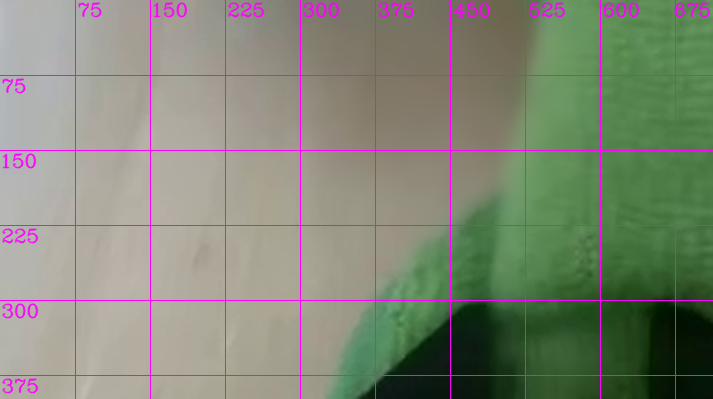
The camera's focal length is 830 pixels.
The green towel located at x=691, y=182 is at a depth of 9.8 centimetres.
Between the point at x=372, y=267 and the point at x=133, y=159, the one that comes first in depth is the point at x=372, y=267.
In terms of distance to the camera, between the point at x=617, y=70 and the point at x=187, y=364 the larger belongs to the point at x=187, y=364.
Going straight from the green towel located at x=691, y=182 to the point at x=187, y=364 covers 9.0 centimetres.
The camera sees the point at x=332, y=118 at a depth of 14.9 centimetres.
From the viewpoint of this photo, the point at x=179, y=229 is 15.5 centimetres away.
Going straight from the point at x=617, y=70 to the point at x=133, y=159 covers 9.7 centimetres.
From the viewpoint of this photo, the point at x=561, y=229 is 10.0 centimetres away.
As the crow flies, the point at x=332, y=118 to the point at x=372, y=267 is 2.9 centimetres.
